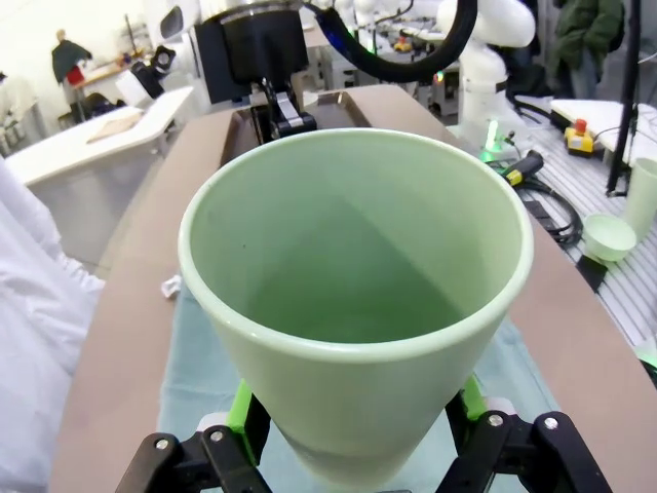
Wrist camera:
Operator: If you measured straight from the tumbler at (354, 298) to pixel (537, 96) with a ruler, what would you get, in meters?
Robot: about 2.691 meters
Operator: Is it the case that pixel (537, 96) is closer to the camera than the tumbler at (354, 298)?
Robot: nope
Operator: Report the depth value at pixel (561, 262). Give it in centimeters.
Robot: about 39.5 centimeters
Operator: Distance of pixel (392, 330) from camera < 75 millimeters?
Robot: nope
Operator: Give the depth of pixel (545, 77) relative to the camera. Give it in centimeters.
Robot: about 212.7 centimeters
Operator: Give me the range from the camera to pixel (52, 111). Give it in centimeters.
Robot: about 379.0 centimeters
